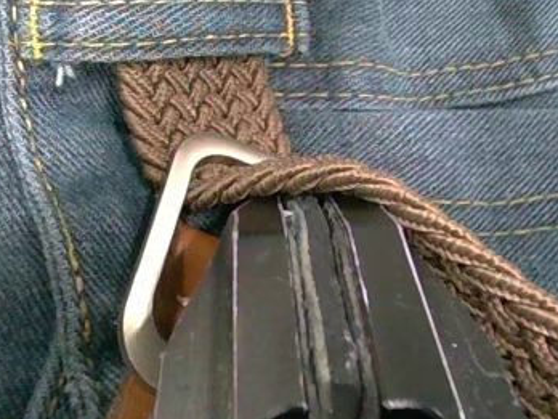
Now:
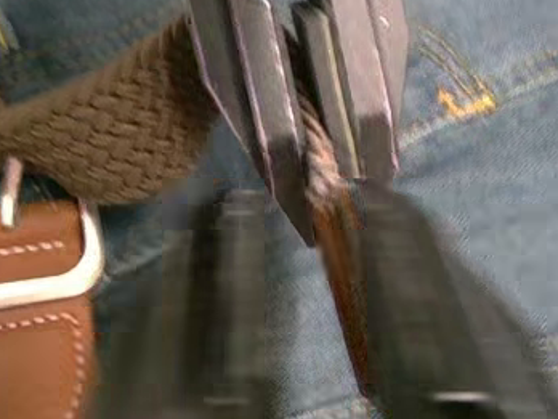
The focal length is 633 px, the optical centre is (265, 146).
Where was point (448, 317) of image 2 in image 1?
on the gripper
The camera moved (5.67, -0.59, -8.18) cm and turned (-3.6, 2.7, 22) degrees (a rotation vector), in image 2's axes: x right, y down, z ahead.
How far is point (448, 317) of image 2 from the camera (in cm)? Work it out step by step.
In image 1: it moves with the camera, so can't triangulate
Depth ≈ 6.8 cm
